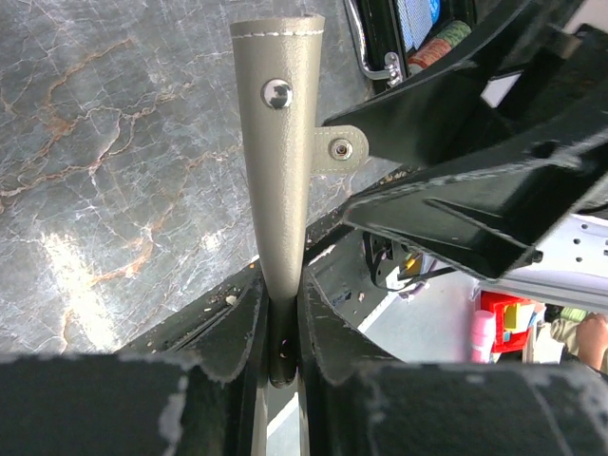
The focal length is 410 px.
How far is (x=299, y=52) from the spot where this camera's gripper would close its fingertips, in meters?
0.083

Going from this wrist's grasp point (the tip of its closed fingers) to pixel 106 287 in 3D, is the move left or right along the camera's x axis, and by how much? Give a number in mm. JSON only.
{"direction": "left", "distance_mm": 111}

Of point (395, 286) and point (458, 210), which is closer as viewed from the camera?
point (458, 210)

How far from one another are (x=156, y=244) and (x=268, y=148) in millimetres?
191

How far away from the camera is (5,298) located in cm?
20.0

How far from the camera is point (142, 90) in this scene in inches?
9.63

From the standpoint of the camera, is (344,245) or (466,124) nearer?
(466,124)

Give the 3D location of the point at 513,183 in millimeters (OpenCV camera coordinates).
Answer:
(86, -18, 172)

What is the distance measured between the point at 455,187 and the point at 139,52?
0.195 meters

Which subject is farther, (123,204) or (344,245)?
(344,245)

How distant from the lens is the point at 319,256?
40.5cm

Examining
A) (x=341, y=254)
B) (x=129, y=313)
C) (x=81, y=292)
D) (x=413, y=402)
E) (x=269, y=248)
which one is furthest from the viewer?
(x=341, y=254)

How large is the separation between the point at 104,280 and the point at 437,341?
1.908ft

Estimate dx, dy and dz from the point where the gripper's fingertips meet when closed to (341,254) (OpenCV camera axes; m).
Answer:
(0.046, 0.008, 0.283)

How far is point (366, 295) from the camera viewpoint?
475mm

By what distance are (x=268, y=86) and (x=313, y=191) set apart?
11.61 inches

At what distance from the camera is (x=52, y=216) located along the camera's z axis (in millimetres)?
213

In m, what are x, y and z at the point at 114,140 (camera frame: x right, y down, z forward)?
(-0.110, -0.051, 0.235)

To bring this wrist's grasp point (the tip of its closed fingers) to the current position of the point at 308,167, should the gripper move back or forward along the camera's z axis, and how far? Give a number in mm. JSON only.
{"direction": "back", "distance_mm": 46}

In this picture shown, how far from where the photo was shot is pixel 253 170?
0.327 feet

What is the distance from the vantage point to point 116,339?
0.249 meters

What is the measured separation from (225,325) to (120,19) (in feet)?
0.702

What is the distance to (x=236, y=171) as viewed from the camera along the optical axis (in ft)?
1.016

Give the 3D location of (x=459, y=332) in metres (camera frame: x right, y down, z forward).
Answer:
(0.286, 0.194, 0.768)

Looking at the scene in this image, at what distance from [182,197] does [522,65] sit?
0.212 meters

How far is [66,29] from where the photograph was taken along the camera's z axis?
0.208 metres

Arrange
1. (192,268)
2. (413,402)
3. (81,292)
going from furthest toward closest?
(192,268)
(81,292)
(413,402)
